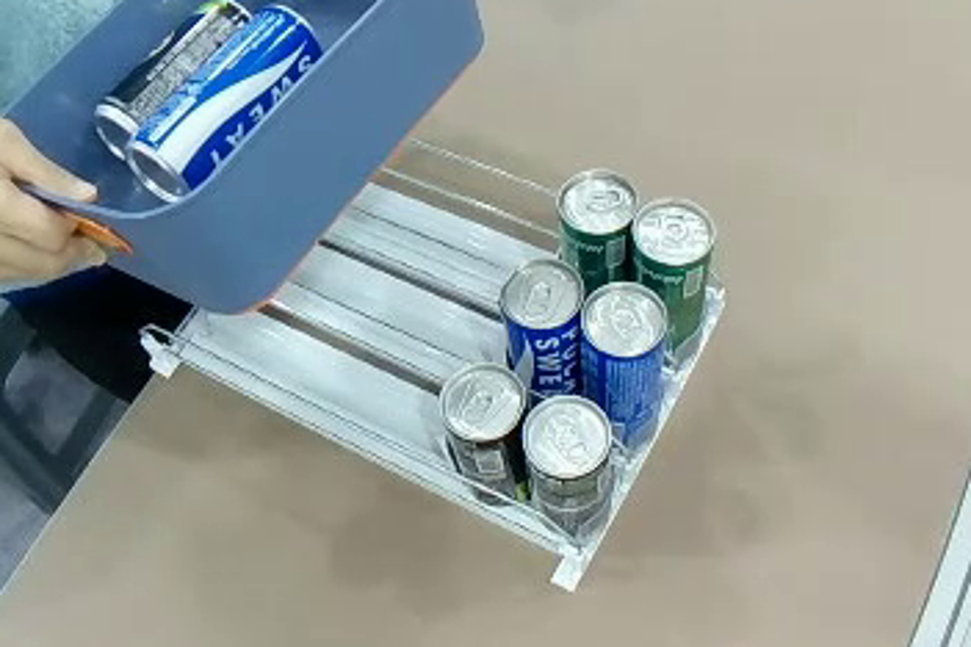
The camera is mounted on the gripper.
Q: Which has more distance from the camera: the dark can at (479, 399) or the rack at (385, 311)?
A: Probably the rack.
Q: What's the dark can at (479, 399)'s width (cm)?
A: The dark can at (479, 399): about 4.0 cm.
